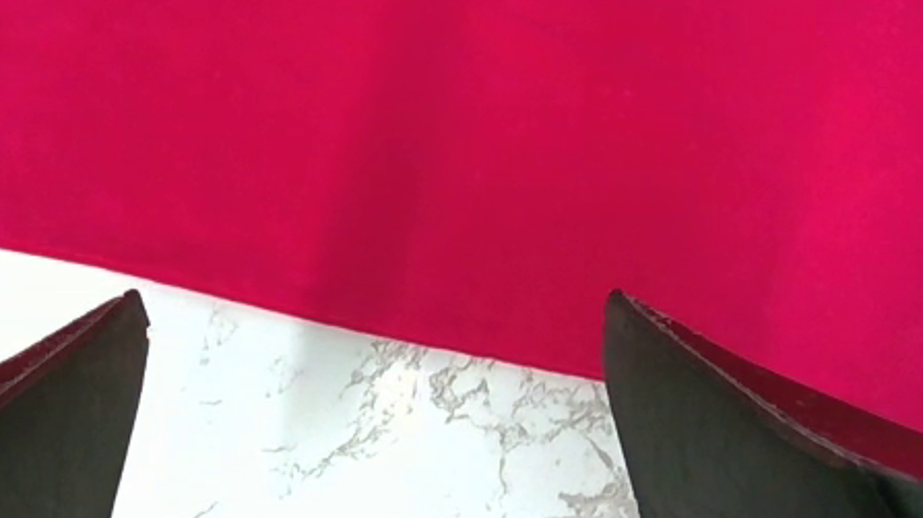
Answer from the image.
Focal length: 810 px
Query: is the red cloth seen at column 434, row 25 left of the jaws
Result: nope
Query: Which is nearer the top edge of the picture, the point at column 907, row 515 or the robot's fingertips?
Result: the robot's fingertips
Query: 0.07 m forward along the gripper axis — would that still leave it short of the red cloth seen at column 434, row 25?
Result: yep
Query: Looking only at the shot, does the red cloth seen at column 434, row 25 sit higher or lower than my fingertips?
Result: higher
